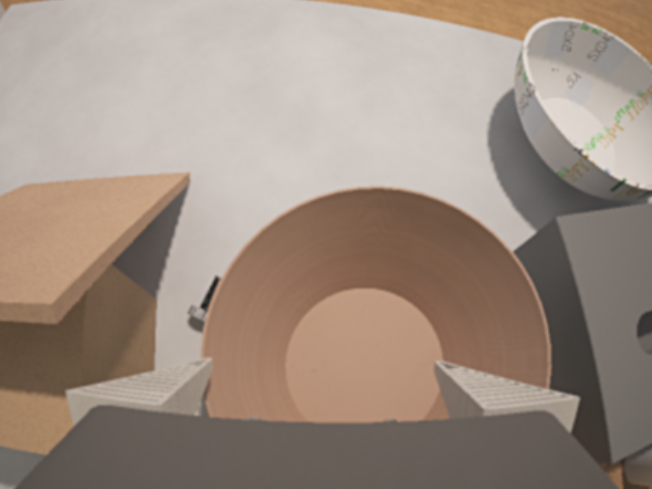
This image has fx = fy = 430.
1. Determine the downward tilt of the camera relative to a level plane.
70 deg
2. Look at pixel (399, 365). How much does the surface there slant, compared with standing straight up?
90 deg
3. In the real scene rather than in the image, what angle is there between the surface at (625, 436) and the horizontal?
0 deg
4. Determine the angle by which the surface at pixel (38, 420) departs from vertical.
90 deg
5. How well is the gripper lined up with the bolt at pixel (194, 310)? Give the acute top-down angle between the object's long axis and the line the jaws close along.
67 deg
